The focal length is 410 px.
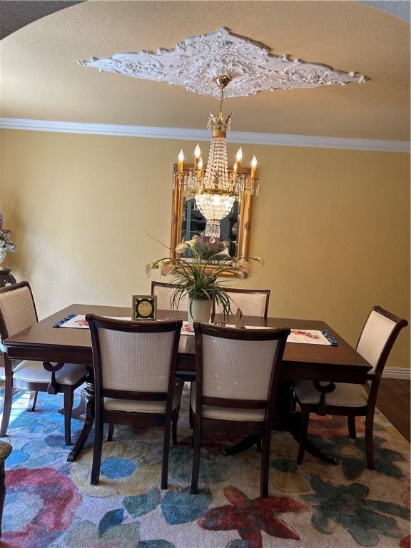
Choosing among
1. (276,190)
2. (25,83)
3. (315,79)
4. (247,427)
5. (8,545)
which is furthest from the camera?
(276,190)

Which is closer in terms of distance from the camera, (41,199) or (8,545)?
(8,545)

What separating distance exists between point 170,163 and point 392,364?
129 inches

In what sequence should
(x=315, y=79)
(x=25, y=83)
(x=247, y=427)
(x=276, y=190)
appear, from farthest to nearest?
(x=276, y=190), (x=25, y=83), (x=315, y=79), (x=247, y=427)

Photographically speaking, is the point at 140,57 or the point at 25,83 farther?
the point at 25,83

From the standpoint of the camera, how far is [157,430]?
2.91 meters

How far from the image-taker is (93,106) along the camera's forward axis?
143 inches

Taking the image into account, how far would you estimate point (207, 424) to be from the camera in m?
2.24

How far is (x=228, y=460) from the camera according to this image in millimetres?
2576

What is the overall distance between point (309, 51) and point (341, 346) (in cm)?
179

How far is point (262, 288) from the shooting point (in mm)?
4438

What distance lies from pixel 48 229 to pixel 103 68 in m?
2.26

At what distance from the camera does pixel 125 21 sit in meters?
2.05

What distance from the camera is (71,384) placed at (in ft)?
8.50

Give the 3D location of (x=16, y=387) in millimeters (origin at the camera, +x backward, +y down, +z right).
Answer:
(-2629, 733, -1221)

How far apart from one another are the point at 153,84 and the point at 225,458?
8.59 feet

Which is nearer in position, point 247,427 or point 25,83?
point 247,427

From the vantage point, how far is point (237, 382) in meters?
2.16

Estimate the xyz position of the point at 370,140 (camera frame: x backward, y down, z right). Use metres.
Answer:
(-4.21, -1.38, 1.70)

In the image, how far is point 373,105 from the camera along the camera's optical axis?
10.3 feet

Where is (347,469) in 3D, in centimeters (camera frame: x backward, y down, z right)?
(-256, 123, 89)

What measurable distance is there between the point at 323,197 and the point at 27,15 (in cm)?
352

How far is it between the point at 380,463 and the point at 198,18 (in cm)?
282
